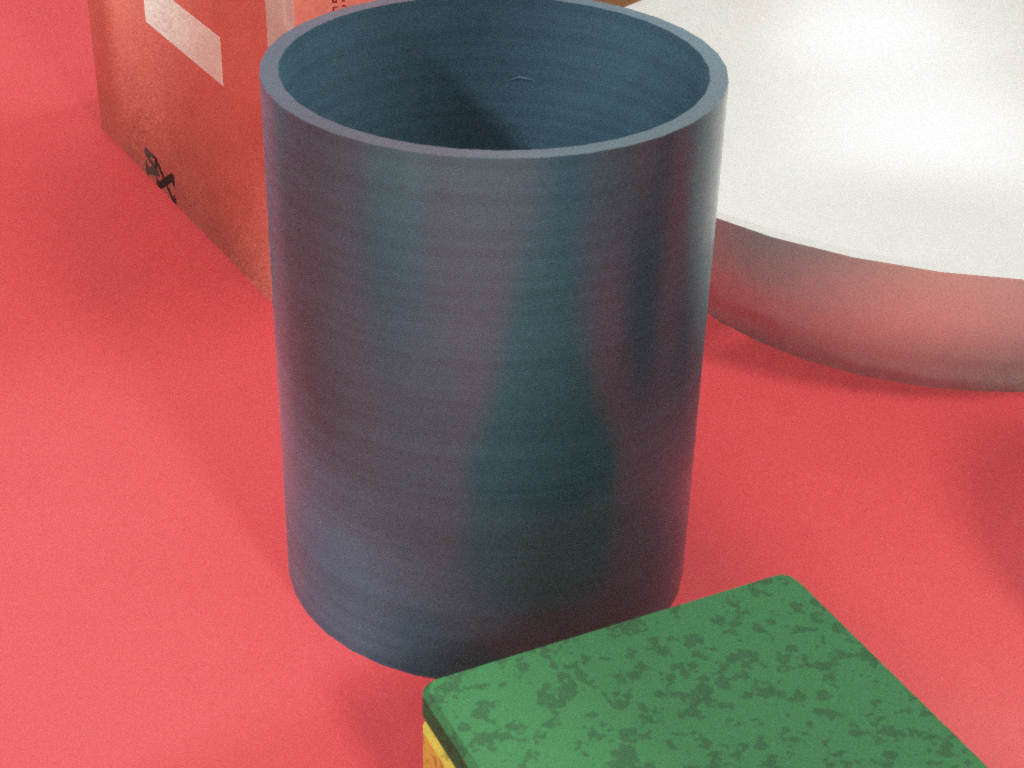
I'd like the distance from the camera to the mug at <488, 317>.
25.7 centimeters

How far away does the surface at <759, 734> sit from the point where this was shot?
24.7 centimeters

Quick one: depth of the surface at <170, 40>?
42.8 centimeters

